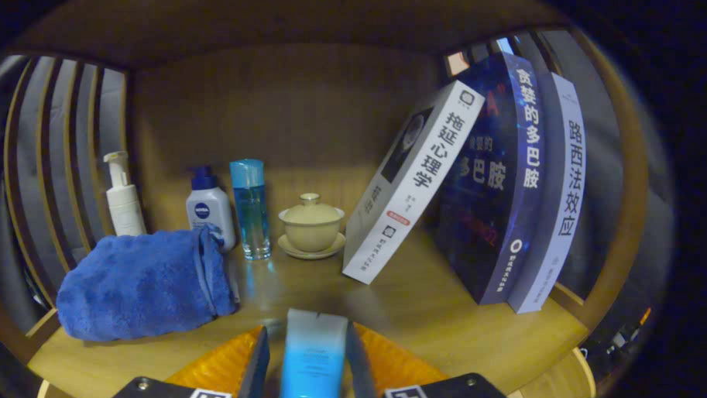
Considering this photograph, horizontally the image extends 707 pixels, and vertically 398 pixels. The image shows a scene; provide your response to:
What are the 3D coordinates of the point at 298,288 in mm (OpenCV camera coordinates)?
(-51, 98, 224)

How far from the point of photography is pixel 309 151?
1.178 ft

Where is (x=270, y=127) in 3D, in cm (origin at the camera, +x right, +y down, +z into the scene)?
(-11.3, -12.1, 33.7)

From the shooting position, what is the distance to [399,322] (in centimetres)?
17.9

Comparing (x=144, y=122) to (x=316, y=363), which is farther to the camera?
(x=144, y=122)

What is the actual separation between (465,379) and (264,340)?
0.107 m

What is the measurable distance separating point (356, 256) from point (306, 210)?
0.094 meters

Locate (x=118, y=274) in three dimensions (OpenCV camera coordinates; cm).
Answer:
(-17.9, 6.0, 12.3)

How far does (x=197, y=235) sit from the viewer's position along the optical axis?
0.188 metres

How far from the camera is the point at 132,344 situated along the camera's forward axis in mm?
106

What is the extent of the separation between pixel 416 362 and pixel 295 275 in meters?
0.184

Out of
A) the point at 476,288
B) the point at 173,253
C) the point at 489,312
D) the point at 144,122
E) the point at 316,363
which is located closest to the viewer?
the point at 316,363

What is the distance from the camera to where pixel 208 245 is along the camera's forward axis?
0.181 meters

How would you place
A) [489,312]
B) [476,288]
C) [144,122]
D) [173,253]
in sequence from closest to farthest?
[173,253]
[489,312]
[476,288]
[144,122]

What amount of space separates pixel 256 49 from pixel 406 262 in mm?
400

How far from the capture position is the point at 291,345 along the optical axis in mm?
115

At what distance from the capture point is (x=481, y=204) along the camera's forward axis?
237 mm

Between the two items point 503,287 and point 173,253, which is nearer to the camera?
point 173,253

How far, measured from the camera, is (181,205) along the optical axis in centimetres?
32.2

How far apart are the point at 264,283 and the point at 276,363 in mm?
112

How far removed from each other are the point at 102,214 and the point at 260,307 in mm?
263

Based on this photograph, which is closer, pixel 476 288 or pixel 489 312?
pixel 489 312

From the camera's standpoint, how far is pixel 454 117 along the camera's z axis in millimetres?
209
